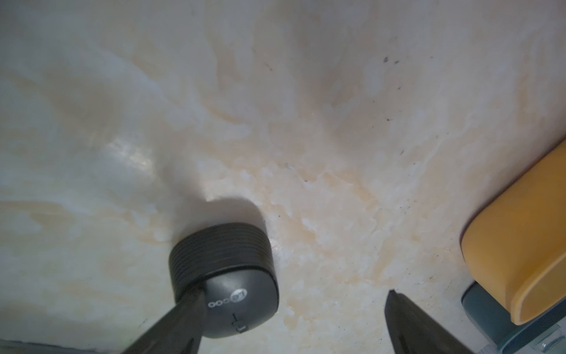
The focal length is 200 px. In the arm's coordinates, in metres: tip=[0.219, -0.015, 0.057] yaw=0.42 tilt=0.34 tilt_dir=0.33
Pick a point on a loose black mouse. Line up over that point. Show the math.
Loose black mouse: pixel (233, 276)
Where the gripper would land: (271, 248)
Offset right in the picture ≈ -0.024 m
Offset up in the picture ≈ 0.002 m
Picture right, in the arm's axes = (cos(yaw), sin(yaw)) = (cos(0.42), sin(0.42)) = (0.913, 0.408)
Picture up, in the arm's axes = (-sin(yaw), cos(yaw)) = (-0.408, 0.913)
Move = offset right · picture right + offset up · picture up = -0.024 · (0.913, 0.408) + 0.002 · (-0.408, 0.913) = (-0.023, -0.008) m
Goal = tip + move = (0.219, -0.015) + (-0.023, -0.008) = (0.196, -0.023) m
Length of the move = √((-0.023)² + (-0.008)²) = 0.024 m
Lined up before the move (within 0.02 m)? 0.024 ≥ 0.02, so no
